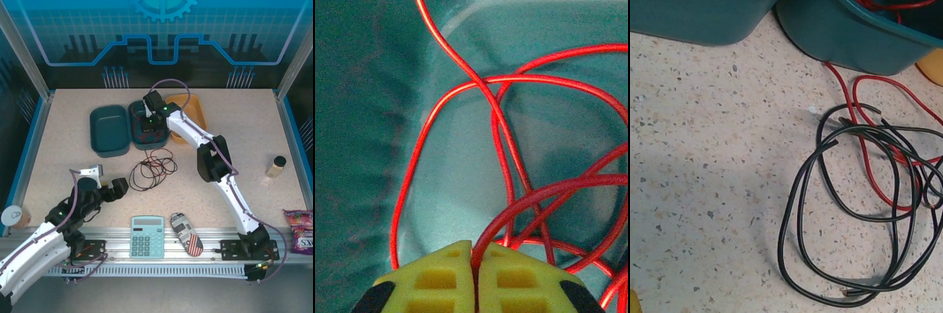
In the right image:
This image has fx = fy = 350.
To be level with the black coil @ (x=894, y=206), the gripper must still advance 15.6 centimetres.
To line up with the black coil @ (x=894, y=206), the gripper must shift right.
